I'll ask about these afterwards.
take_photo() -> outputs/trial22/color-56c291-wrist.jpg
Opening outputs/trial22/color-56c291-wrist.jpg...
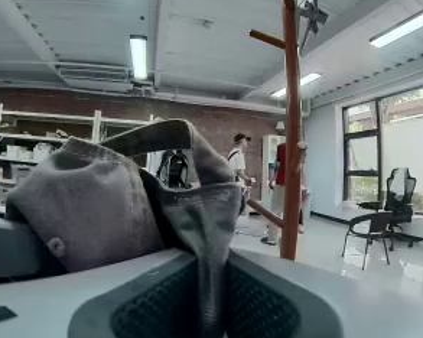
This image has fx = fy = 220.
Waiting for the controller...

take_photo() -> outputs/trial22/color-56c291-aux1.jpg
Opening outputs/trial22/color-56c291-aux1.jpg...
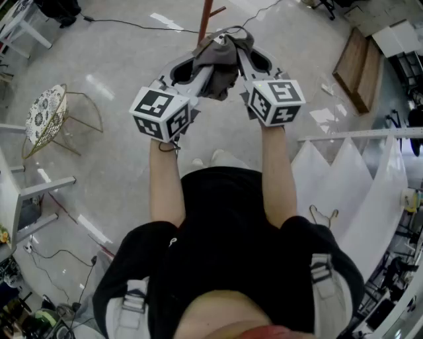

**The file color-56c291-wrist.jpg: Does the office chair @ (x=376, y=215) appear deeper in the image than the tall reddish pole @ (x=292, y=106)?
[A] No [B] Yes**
B

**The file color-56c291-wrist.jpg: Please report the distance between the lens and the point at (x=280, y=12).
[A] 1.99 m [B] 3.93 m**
A

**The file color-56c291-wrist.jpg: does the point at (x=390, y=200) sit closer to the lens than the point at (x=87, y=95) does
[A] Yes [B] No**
A

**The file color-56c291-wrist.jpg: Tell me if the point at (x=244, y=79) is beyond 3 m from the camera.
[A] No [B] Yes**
B

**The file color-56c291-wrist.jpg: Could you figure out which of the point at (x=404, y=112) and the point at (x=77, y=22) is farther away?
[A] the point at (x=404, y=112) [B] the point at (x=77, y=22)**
A

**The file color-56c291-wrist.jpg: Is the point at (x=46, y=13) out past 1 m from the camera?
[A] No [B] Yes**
B

